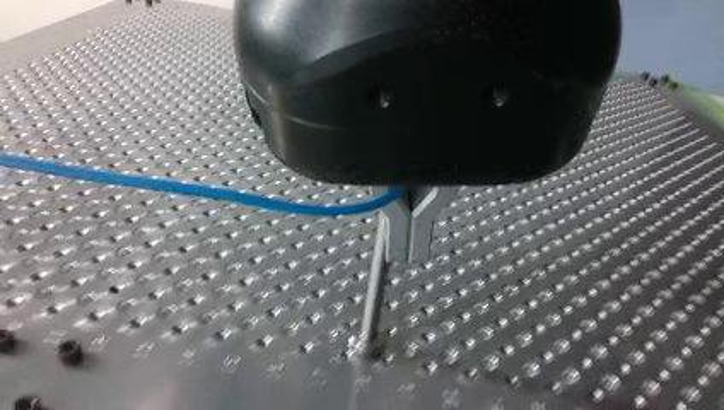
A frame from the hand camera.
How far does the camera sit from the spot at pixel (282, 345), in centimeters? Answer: 24.9 centimeters or so.
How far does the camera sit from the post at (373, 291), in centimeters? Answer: 23.5 centimeters or so.
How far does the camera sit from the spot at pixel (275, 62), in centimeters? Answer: 7.9 centimeters or so.
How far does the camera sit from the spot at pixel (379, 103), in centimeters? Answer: 7.9 centimeters or so.
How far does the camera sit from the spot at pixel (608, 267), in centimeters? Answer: 33.9 centimeters or so.
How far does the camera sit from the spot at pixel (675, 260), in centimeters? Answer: 35.9 centimeters or so.
